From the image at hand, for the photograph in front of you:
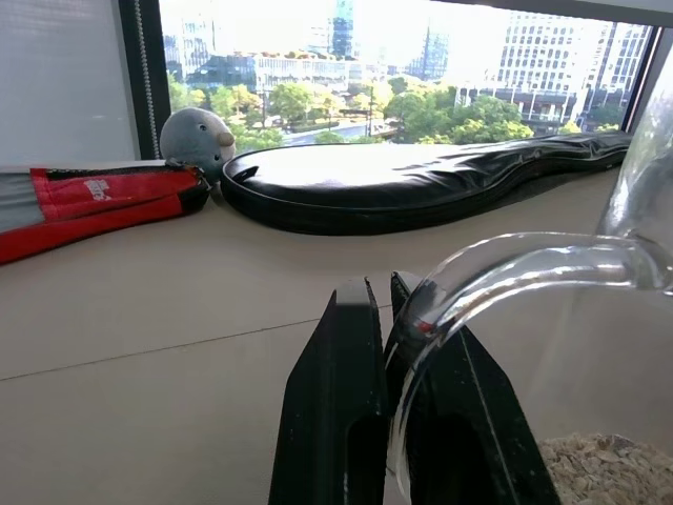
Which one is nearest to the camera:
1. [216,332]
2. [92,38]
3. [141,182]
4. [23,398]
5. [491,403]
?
[491,403]

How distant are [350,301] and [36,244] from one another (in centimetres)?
25.3

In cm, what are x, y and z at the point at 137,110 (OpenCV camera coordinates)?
(-33.2, -23.0, 65.3)

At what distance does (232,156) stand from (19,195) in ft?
0.564

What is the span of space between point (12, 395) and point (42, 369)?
14 mm

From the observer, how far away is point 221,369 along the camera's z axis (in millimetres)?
165

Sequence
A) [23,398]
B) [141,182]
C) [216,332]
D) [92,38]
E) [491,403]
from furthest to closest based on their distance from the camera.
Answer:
[92,38] > [141,182] > [216,332] > [23,398] > [491,403]

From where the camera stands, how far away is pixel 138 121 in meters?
0.658

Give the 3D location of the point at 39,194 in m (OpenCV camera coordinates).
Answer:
(-0.218, -0.044, 0.291)

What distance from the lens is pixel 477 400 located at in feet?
0.201

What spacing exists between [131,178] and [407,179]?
22.2 cm

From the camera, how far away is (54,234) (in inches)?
10.00

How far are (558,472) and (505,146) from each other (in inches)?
15.60

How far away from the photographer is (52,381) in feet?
0.504

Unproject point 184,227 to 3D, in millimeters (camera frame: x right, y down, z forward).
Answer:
(-118, -20, 303)

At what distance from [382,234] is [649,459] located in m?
0.212

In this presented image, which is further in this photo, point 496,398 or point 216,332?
point 216,332

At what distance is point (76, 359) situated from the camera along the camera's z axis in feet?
0.541

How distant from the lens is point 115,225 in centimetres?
28.7

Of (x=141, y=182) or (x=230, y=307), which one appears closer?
(x=230, y=307)

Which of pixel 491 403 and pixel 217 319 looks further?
pixel 217 319

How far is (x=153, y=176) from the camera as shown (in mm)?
336

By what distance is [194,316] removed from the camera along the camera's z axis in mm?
198
